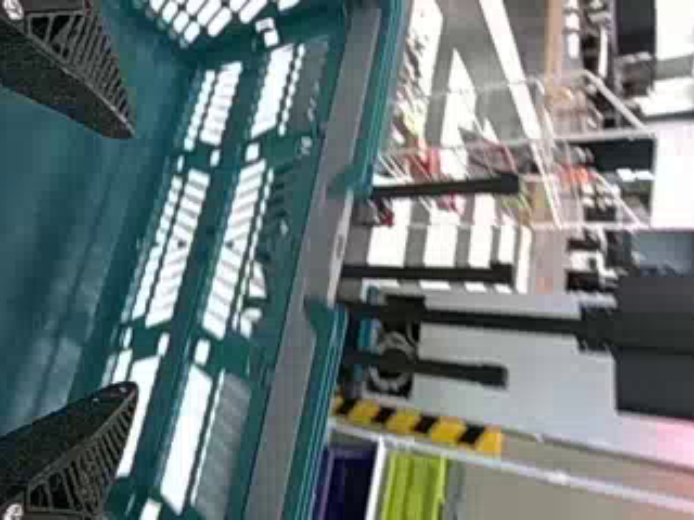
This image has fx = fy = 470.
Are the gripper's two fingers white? No, they're black.
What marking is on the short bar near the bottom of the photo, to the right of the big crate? It has slanted yellow and black hazard stripes.
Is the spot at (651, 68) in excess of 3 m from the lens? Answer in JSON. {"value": true}
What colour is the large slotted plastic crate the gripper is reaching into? Teal.
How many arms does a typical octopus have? Eight.
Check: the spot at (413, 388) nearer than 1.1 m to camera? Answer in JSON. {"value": false}
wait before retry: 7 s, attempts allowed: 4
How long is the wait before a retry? 7 s
